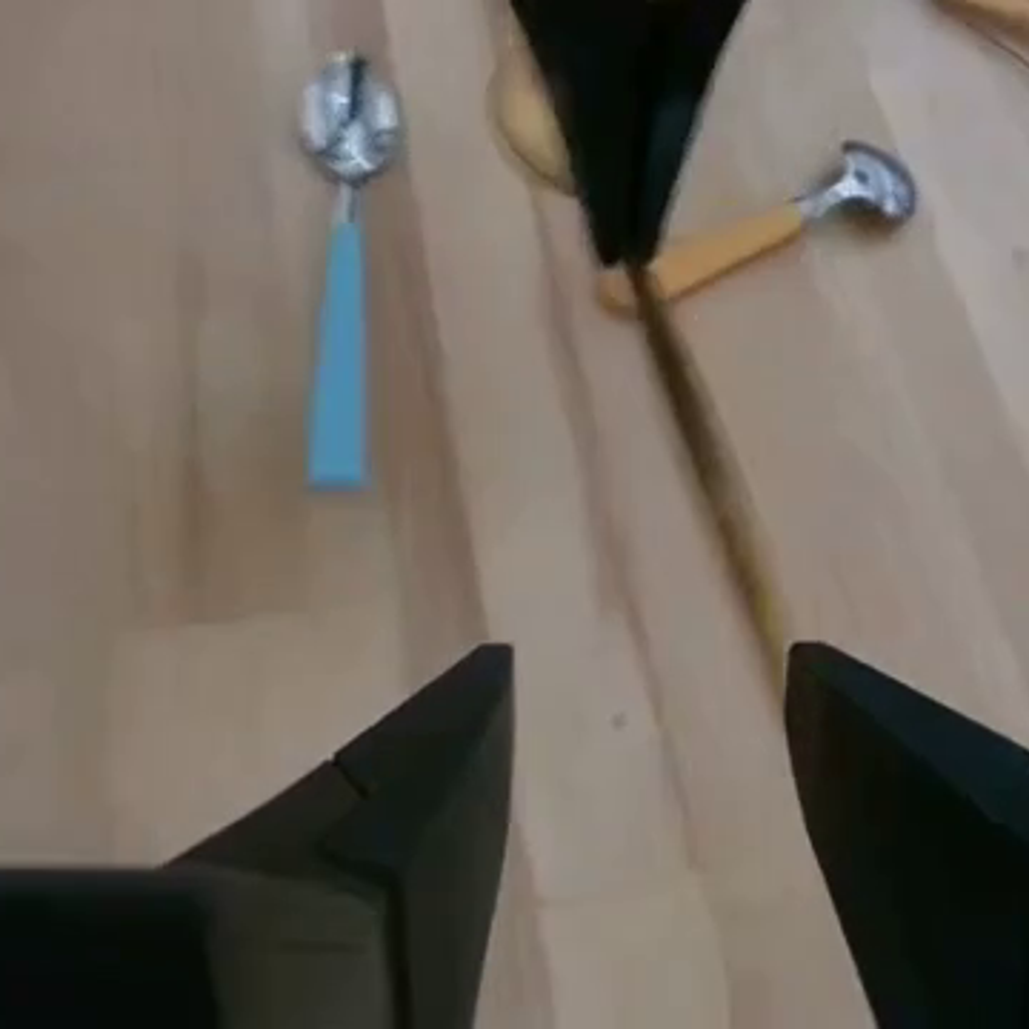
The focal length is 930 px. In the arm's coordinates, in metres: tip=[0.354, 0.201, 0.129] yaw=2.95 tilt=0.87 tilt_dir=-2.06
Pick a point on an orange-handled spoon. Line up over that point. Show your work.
Orange-handled spoon: pixel (764, 235)
Where the gripper would land: (426, 825)
Offset right in the picture: about 0.113 m
Offset up in the picture: about 0.220 m
Picture right, in the arm's axes = (cos(yaw), sin(yaw)) = (cos(2.95), sin(2.95)) = (-0.982, 0.190)
Picture up, in the arm's axes = (-sin(yaw), cos(yaw)) = (-0.190, -0.982)
Move = offset right * picture right + offset up * picture up = 0.113 * (-0.982, 0.190) + 0.220 * (-0.190, -0.982) = (-0.153, -0.195) m
New position = tip + move = (0.354, 0.201) + (-0.153, -0.195) = (0.201, 0.006) m
Distance to move = sqrt((-0.153)^2 + (-0.195)^2) = 0.248 m
Lined up before moving (within 0.02 m)? 0.248 >= 0.02, so no
